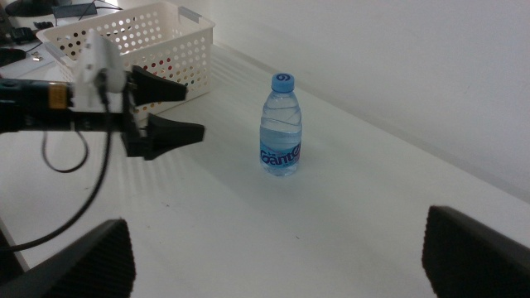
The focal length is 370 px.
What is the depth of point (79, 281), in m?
0.090
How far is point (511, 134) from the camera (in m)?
0.595
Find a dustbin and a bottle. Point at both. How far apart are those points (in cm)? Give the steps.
Dustbin: at (158, 34), depth ≈ 84.4 cm
Bottle: at (281, 127), depth ≈ 54.2 cm
Difference in the image plane ≈ 34.7 cm
Depth difference = 84.4 − 54.2 = 30.2 cm
Distance = √(difference in the image plane² + depth difference²) = √(34.7² + 30.2²) = 46.0 cm
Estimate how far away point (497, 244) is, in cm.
8.8
